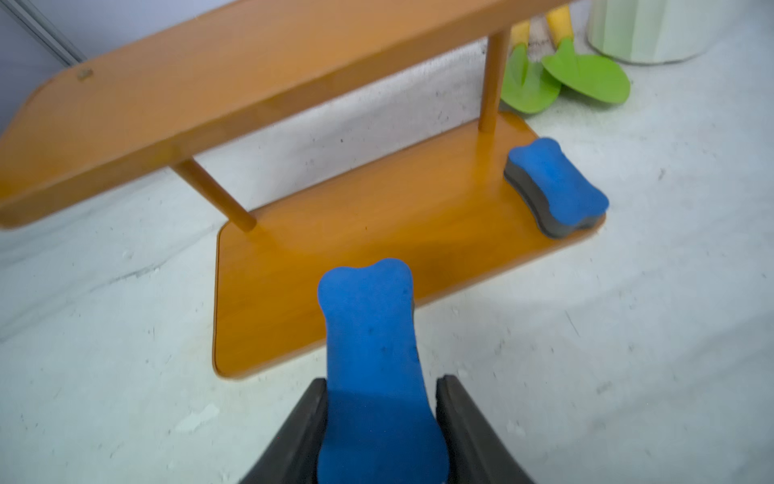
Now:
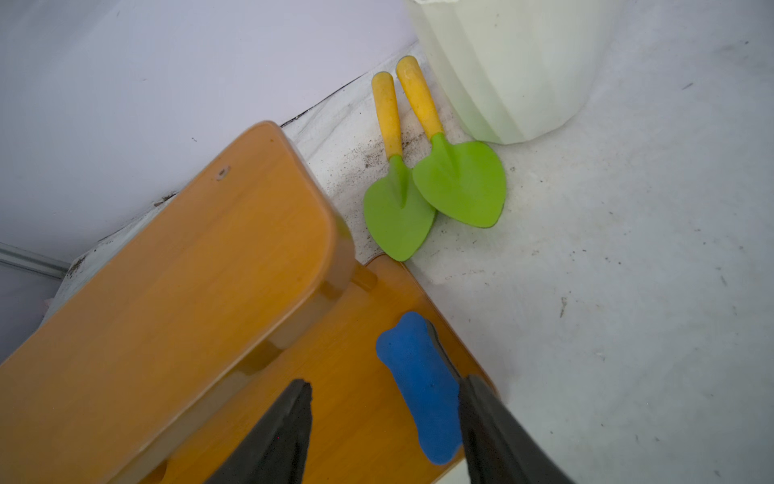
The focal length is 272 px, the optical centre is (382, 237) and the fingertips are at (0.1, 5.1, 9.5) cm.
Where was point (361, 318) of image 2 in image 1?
[476, 151]
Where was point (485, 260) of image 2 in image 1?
[596, 136]
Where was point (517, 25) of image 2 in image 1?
out of view
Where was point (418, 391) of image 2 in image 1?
[550, 181]
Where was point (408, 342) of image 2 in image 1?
[542, 154]
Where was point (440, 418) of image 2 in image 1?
[571, 197]
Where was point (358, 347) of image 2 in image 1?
[474, 167]
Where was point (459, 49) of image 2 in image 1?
out of view
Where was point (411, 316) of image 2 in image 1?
[546, 140]
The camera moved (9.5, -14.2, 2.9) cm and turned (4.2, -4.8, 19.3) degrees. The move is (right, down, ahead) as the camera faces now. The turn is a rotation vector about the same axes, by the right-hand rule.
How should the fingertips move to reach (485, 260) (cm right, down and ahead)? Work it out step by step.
Same point in image 1: (596, 136)
Lens distortion: small
Without the rotation = (596, 136) rotated by (-4.2, 4.8, -19.3) degrees = (582, 82)
Disparity in y = 82 - 260 = -178 px
Pixels from centre = 82 - 237 = -155 px
Depth = (focal length · move down - pixels from centre · move ahead) / disparity = (272 · (-14.2) - (-155) · 2.9) / (-178) = (-3862.4 - (-449.5)) / (-178) = -3412.9 / (-178) = 19.2 cm
Right of the camera = (x - centre x) · depth / focal length = (485 - 382) · 19.2 / 272 = 7.3 cm
Down from the camera = (y - centre y) · depth / focal length = (260 - 237) · 19.2 / 272 = 1.6 cm
From the fingertips = (right, down, depth) - fingertips = (7.3, 1.6, 19.2) - (0.1, 5.1, 9.5) = (7.2, -3.5, 9.7) cm
Between the fingers? no
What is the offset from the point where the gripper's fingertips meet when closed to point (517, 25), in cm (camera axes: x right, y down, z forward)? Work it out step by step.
Same point in image 1: out of view, so can't triangulate
Depth ≈ 14.2 cm
Right of the camera ≈ 7.0 cm
Down from the camera ≈ -10.3 cm
From the fingertips = (right, down, depth) - fingertips = (7.0, -10.3, 14.2) - (0.1, 5.1, 9.5) = (6.9, -15.4, 4.7) cm
Between the fingers? no
